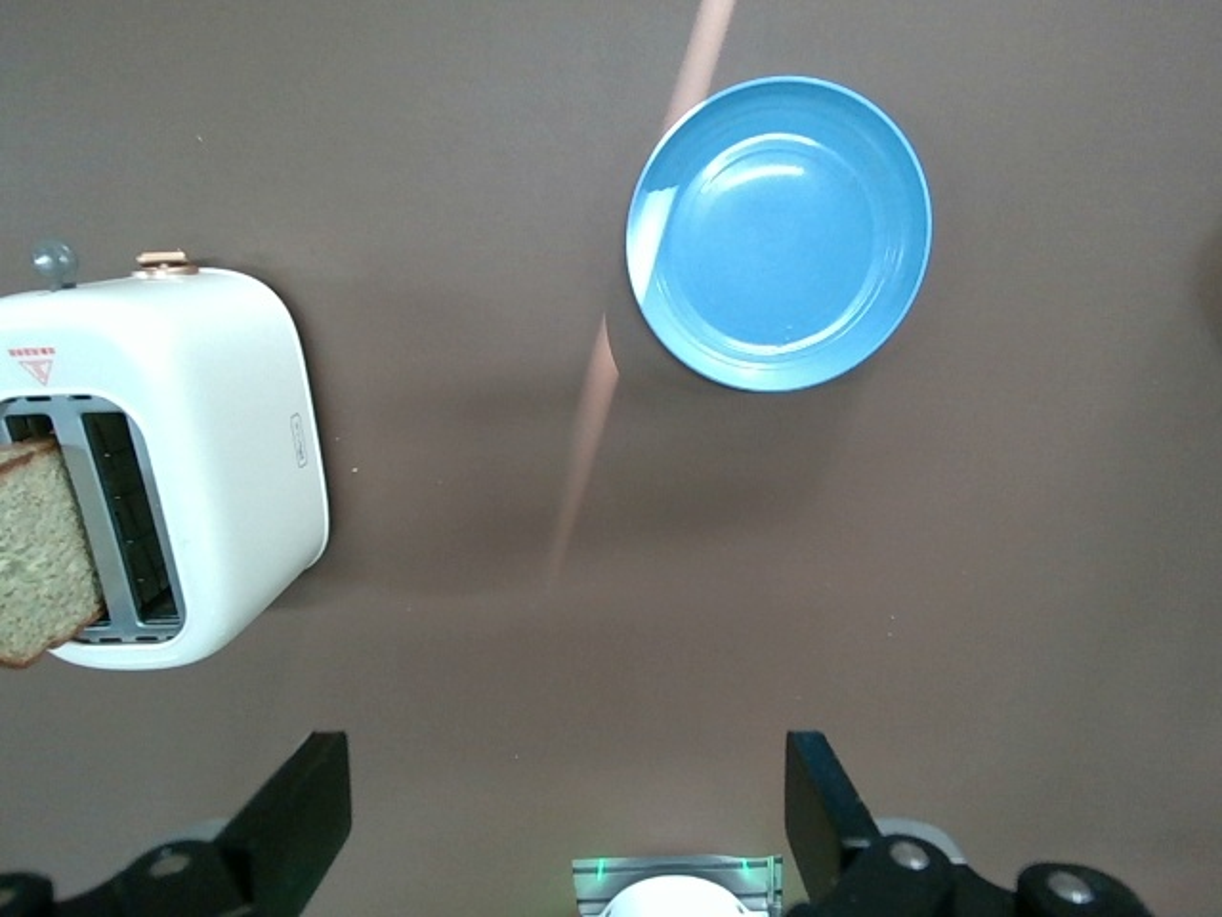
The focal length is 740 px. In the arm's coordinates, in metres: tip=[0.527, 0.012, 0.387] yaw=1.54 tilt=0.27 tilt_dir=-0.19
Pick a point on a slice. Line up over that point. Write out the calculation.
Slice: at (48, 577)
Where the gripper would land: (626, 363)
Error right in the image ≈ -0.308 m
Error up in the image ≈ -0.074 m
Image right, in the arm's axes = (cos(yaw), sin(yaw)) = (cos(1.54), sin(1.54)) = (0.031, 1.000)
Image up, in the arm's axes = (-sin(yaw), cos(yaw)) = (-1.000, 0.031)
Move = error right × image right + error up × image up = -0.308 × (0.031, 1.000) + (-0.074) × (-1.000, 0.031) = (0.064, -0.310) m
Target = tip + move = (0.527, 0.012) + (0.064, -0.310) = (0.591, -0.298) m
Distance to move = √(0.064² + (-0.310)²) = 0.317 m
Lined up before the move (within 0.02 m)? 0.317 ≥ 0.02, so no
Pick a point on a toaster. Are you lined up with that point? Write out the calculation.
Toaster: at (163, 373)
Where the gripper would land: (626, 363)
Error right in the image ≈ -0.238 m
Error up in the image ≈ 0.032 m
Image right, in the arm's axes = (cos(yaw), sin(yaw)) = (cos(1.54), sin(1.54)) = (0.031, 1.000)
Image up, in the arm's axes = (-sin(yaw), cos(yaw)) = (-1.000, 0.031)
Move = error right × image right + error up × image up = -0.238 × (0.031, 1.000) + 0.032 × (-1.000, 0.031) = (-0.039, -0.237) m
Target = tip + move = (0.527, 0.012) + (-0.039, -0.237) = (0.488, -0.225) m
Distance to move = √((-0.039)² + (-0.237)²) = 0.240 m
Lined up (within 0.02 m)? 0.240 ≥ 0.02, so no
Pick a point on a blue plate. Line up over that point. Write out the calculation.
Blue plate: at (783, 218)
Where the gripper would land: (626, 363)
Error right in the image ≈ 0.107 m
Error up in the image ≈ 0.098 m
Image right, in the arm's axes = (cos(yaw), sin(yaw)) = (cos(1.54), sin(1.54)) = (0.031, 1.000)
Image up, in the arm's axes = (-sin(yaw), cos(yaw)) = (-1.000, 0.031)
Move = error right × image right + error up × image up = 0.107 × (0.031, 1.000) + 0.098 × (-1.000, 0.031) = (-0.095, 0.110) m
Target = tip + move = (0.527, 0.012) + (-0.095, 0.110) = (0.432, 0.122) m
Distance to move = √((-0.095)² + 0.110²) = 0.145 m
Lined up before the move (within 0.02 m)? 0.145 ≥ 0.02, so no
